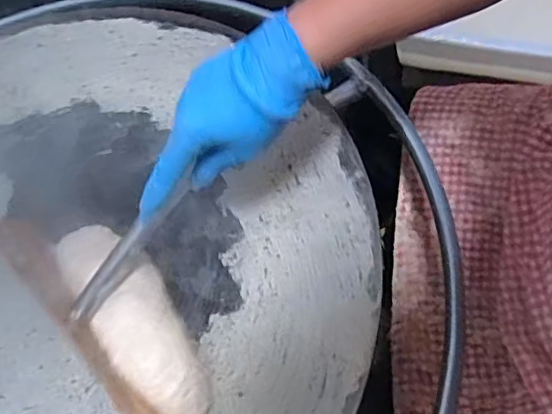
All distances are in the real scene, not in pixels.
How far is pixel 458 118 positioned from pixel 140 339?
0.38 meters

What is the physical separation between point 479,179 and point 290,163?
20.8 centimetres

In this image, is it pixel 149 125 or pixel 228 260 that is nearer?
pixel 228 260

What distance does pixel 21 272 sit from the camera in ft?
1.63

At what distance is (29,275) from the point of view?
496mm

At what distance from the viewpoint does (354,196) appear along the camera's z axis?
1.691ft

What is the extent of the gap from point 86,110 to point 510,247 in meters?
0.44

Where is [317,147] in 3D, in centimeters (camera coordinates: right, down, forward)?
(3.9, -5.6, 54.0)

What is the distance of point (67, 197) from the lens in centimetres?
55.3

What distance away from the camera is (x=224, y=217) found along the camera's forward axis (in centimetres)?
52.5

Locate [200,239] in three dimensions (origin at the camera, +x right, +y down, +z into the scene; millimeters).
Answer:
(-64, 27, 520)

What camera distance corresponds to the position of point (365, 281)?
48.2 cm

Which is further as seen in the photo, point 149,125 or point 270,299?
point 149,125

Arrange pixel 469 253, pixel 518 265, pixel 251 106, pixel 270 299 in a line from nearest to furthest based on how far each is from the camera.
1. pixel 251 106
2. pixel 270 299
3. pixel 518 265
4. pixel 469 253

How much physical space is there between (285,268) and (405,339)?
17.3 centimetres

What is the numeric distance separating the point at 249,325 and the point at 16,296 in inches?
7.95

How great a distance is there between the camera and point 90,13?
65.8 centimetres

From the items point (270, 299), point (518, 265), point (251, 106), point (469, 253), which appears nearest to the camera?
point (251, 106)

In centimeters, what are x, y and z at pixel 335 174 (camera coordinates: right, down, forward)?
(5.4, -3.0, 52.6)

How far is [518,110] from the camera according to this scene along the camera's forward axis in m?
0.58

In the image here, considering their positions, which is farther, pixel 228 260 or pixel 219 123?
pixel 228 260

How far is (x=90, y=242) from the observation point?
1.702ft

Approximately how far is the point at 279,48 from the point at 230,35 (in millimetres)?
254
